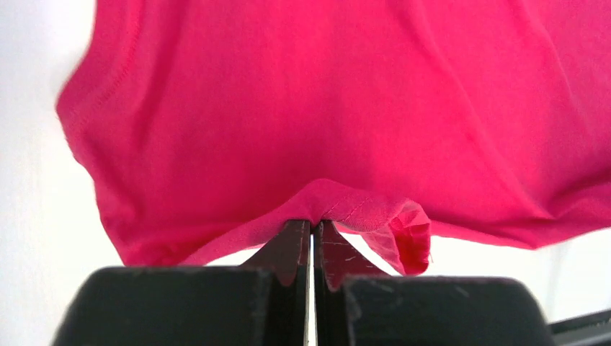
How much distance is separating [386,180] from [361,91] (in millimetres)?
84

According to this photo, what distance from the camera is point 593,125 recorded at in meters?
0.37

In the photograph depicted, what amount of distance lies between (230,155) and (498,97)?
0.900ft

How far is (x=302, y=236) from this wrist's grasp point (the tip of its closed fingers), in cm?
4.7

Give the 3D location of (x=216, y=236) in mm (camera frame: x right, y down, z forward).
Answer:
(-74, 50, 245)

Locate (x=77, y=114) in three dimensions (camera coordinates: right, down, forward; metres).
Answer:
(-0.156, -0.039, 0.206)

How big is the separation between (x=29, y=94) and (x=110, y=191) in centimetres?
7.9

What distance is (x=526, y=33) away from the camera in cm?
31.3

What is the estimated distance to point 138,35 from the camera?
0.21 m

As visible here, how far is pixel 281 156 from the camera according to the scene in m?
0.26

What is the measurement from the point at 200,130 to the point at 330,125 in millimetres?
104

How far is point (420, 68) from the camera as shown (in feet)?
0.93

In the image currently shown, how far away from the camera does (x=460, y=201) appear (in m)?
0.32

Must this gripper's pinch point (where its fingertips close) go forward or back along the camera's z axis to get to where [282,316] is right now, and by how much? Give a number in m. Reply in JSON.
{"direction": "back", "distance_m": 0.100}

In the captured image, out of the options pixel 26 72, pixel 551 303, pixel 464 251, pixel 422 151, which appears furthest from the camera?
pixel 551 303

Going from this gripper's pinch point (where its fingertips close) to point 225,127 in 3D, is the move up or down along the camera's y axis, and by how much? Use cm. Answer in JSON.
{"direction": "up", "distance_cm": 5.4}

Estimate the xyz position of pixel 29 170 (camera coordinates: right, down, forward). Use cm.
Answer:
(-18.9, -0.2, 20.7)

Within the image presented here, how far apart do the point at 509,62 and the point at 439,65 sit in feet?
0.28

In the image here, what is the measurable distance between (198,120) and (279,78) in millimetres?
70

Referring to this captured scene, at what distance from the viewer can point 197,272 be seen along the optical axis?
3.4cm

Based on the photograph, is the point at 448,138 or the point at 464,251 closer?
the point at 448,138

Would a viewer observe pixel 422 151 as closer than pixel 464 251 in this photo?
Yes

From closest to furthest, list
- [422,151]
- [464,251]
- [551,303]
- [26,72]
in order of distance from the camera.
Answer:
[26,72] < [422,151] < [464,251] < [551,303]

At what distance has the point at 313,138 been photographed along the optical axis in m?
0.26

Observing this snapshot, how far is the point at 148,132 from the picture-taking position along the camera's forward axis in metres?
0.23

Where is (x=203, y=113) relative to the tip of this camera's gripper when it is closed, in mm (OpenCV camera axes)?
(-80, -63, 81)

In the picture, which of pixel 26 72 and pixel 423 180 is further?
pixel 423 180
